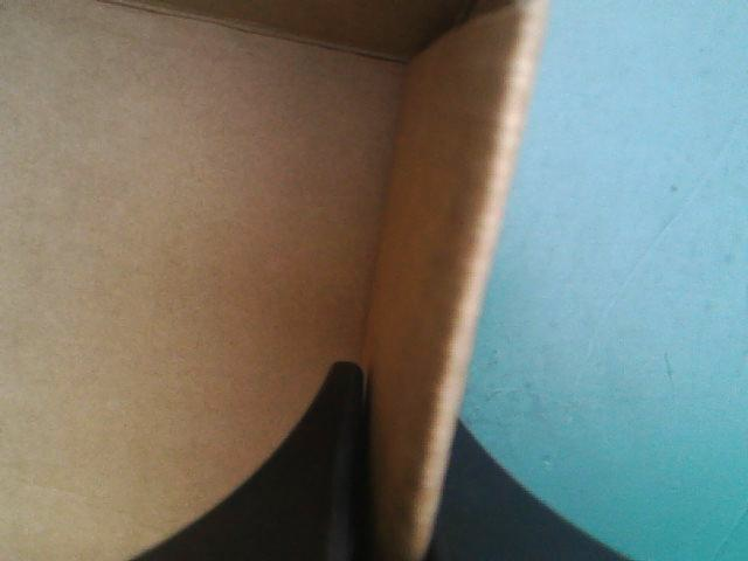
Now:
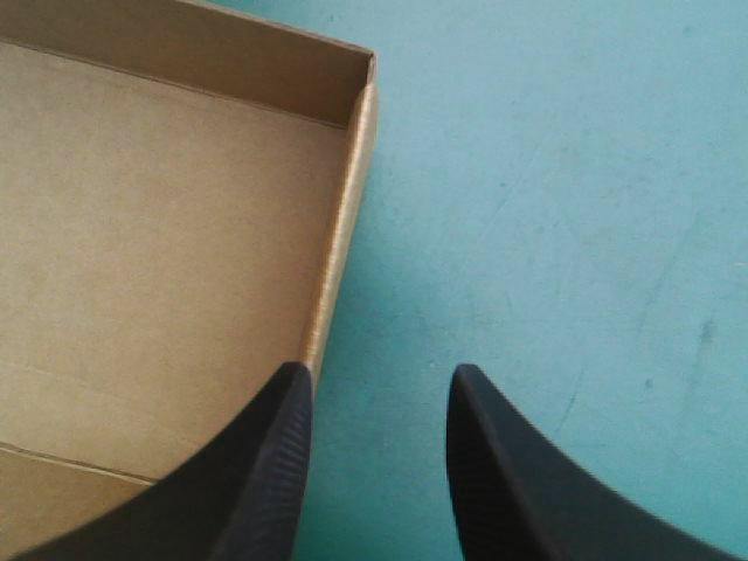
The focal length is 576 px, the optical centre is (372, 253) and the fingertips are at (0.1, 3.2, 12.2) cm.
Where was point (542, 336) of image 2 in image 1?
[716, 417]
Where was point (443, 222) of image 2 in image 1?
[574, 250]
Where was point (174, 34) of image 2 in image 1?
out of view
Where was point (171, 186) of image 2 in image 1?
[111, 177]
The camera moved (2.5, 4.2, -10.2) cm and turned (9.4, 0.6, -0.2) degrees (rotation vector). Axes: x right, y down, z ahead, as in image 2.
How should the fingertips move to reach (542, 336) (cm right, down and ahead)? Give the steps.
In image 1: (716, 417)
Lens distortion: small
With the camera's turn undone = (716, 417) rotated by (-9.4, -0.6, 0.2) degrees = (729, 525)
Shift in y = 525 − 336 = 189 px
Pixels from centre = 525 − 253 = 272 px
Depth = (focal length × move down − pixels from centre × move ahead) / shift = (576 × 4.2 − 272 × (-10.2)) / 189 = (2419.2 − (-2774.4)) / 189 = 5193.6 / 189 = 27.5 cm
Right of the camera = (x − centre x) × depth / focal length = (542 − 372) × 27.5 / 576 = 8.1 cm
Down from the camera = (y − centre y) × depth / focal length = (336 − 253) × 27.5 / 576 = 4.0 cm
Offset = (right, down, depth) − fingertips = (8.1, 4.0, 27.5) − (0.1, 3.2, 12.2) = (8.0, 0.8, 15.3) cm
Between the fingers? no
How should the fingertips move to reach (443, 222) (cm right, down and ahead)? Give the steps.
In image 1: (574, 250)
Lens distortion: small
With the camera's turn undone = (574, 250) rotated by (-9.4, -0.6, 0.2) degrees = (570, 346)
Shift in x = 570 − 443 = 127 px
Pixels from centre = 570 − 372 = 198 px
Depth = (focal length × move right − pixels from centre × move ahead) / shift = (576 × 2.5 − 198 × (-10.2)) / 127 = (1440 − (-2019.6)) / 127 = 3459.6 / 127 = 27.2 cm
Right of the camera = (x − centre x) × depth / focal length = (443 − 372) × 27.2 / 576 = 3.4 cm
Down from the camera = (y − centre y) × depth / focal length = (222 − 253) × 27.2 / 576 = -1.5 cm
Offset = (right, down, depth) − fingertips = (3.4, -1.5, 27.2) − (0.1, 3.2, 12.2) = (3.3, -4.7, 15.0) cm
Between the fingers? no
